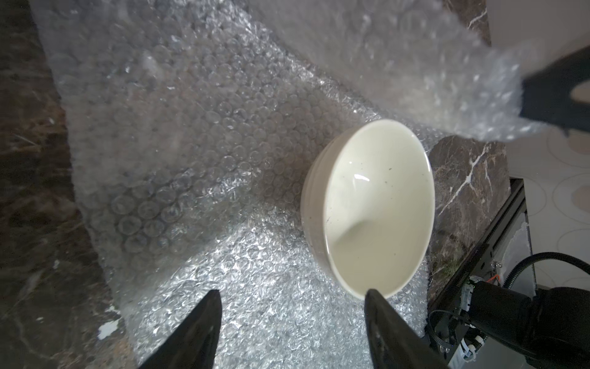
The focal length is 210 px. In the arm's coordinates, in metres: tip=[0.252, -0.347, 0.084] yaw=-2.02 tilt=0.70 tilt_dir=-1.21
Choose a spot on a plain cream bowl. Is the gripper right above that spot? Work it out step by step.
Plain cream bowl: at (367, 195)
Spot straight below the gripper: (245, 256)
Offset right in the image ≈ 0.107 m
Offset up in the image ≈ 0.041 m
Image right, in the arm's axes = (cos(yaw), sin(yaw)) = (cos(-2.02), sin(-2.02)) = (-0.434, -0.901)
Image up, in the arm's axes = (-sin(yaw), cos(yaw)) = (0.901, -0.434)
Move = offset right × image right + offset up × image up = 0.107 × (-0.434, -0.901) + 0.041 × (0.901, -0.434) = (-0.009, -0.114) m
New position = tip + move = (0.252, -0.347) + (-0.009, -0.114) = (0.243, -0.461) m
Length of the move = √((-0.009)² + (-0.114)²) = 0.114 m
Lined up (within 0.02 m)? 0.114 ≥ 0.02, so no
